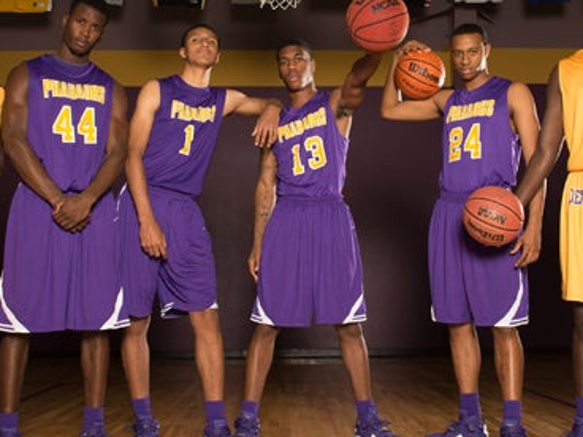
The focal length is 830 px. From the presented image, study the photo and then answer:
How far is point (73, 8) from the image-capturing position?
3407 mm

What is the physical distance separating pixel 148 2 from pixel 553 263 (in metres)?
4.91

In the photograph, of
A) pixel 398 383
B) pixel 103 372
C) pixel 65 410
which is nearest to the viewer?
pixel 103 372

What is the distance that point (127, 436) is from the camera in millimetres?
4151

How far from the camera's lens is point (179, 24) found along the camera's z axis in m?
8.56

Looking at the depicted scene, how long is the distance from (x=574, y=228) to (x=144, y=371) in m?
1.90

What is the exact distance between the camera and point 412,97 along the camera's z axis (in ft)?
12.3

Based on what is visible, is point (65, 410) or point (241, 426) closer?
point (241, 426)

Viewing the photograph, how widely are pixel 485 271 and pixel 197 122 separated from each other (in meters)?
1.42

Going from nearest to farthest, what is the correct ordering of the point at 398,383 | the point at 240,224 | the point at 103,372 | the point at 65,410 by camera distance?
the point at 103,372, the point at 65,410, the point at 398,383, the point at 240,224

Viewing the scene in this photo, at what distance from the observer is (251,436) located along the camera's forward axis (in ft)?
11.9

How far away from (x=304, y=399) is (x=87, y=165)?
2649 millimetres

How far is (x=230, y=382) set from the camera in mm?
6530

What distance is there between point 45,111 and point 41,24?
572 cm

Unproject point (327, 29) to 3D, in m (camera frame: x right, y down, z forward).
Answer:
(0.37, -1.96, 8.57)

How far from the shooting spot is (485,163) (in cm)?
364

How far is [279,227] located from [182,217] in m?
0.46

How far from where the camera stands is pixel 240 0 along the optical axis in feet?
27.3

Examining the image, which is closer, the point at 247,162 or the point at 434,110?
the point at 434,110

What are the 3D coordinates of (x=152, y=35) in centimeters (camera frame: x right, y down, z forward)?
(-142, -188, 856)

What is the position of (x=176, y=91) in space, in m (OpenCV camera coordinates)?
(-0.51, -0.56, 3.68)

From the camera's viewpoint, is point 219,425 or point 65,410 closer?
point 219,425

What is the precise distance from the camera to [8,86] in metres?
3.33
